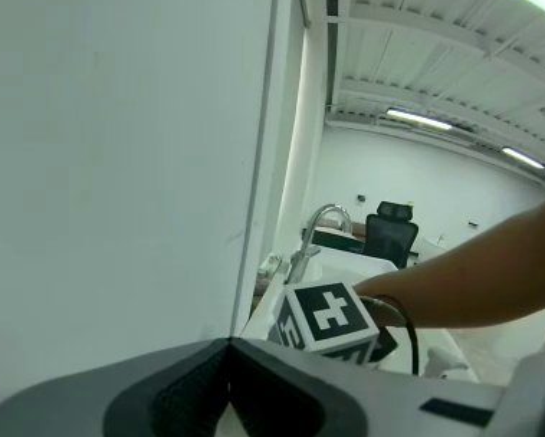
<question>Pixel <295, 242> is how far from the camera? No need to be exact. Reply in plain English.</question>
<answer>The camera is separated from pixel <295, 242> by 75 in.</answer>
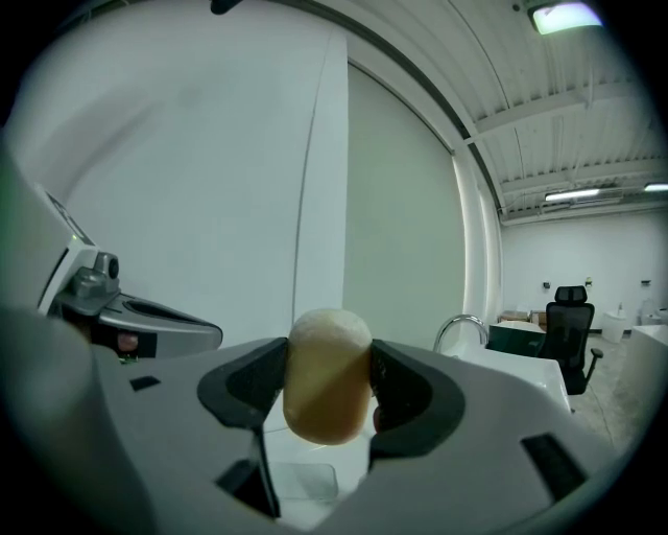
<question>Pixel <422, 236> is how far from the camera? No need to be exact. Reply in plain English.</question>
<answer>The camera is separated from pixel <422, 236> by 31 in.</answer>
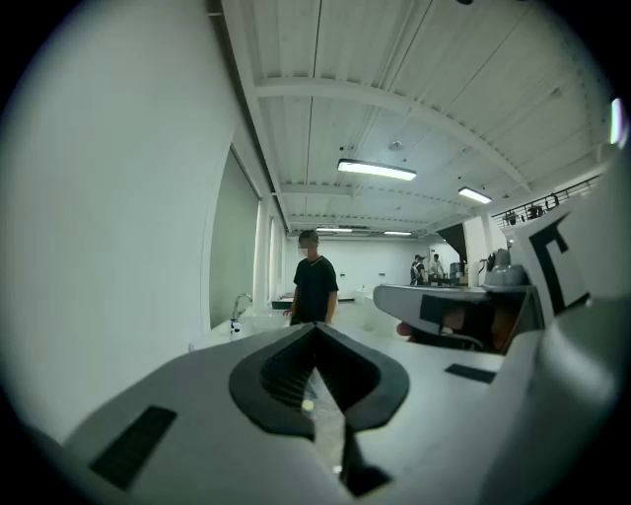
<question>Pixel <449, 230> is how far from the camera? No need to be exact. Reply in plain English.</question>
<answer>The camera is separated from pixel <449, 230> by 164 in.</answer>
